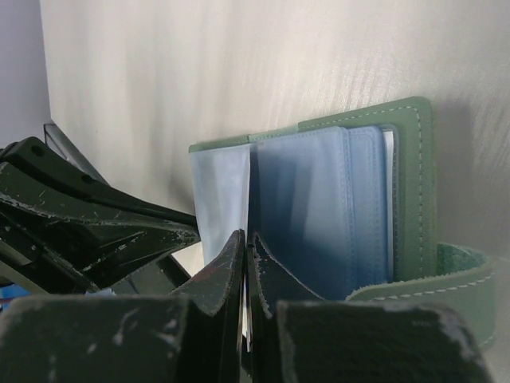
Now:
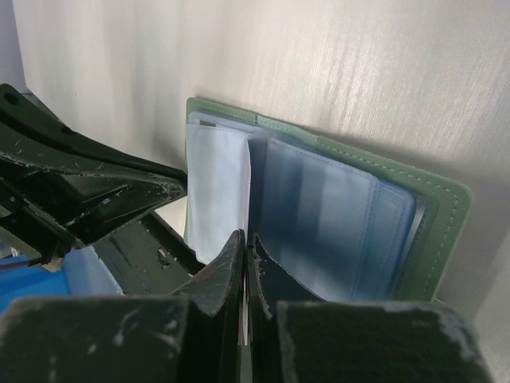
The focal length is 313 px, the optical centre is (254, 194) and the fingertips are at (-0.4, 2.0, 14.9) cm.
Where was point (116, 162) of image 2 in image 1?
[134, 210]
